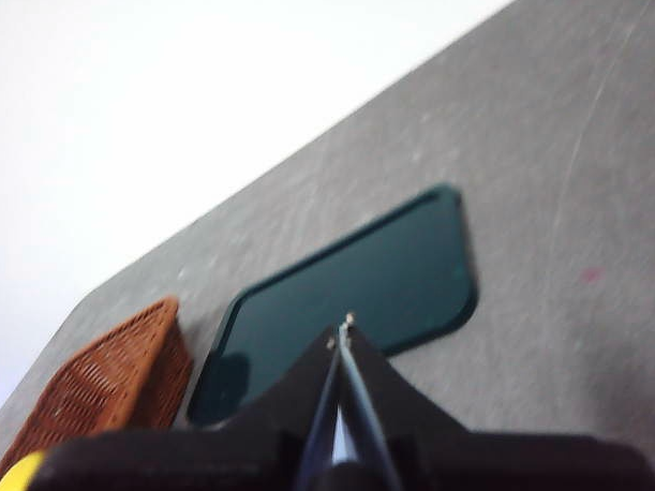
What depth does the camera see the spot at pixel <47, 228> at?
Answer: 37.7 inches
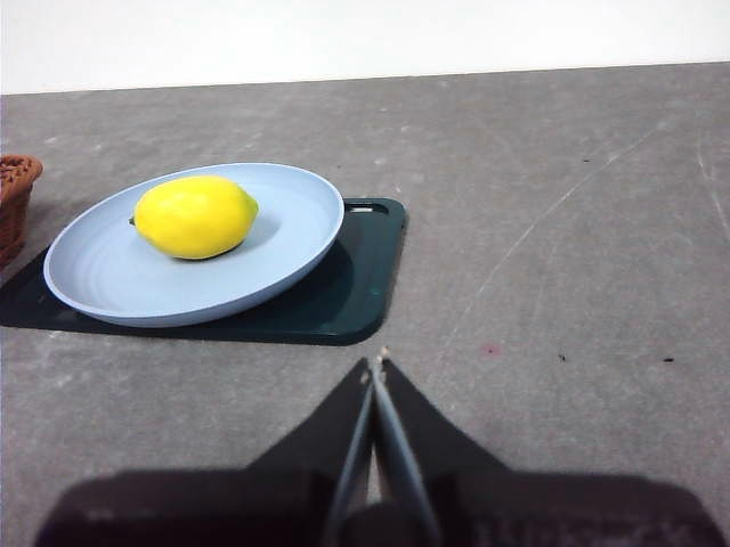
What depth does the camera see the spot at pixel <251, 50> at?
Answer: 28.3 inches
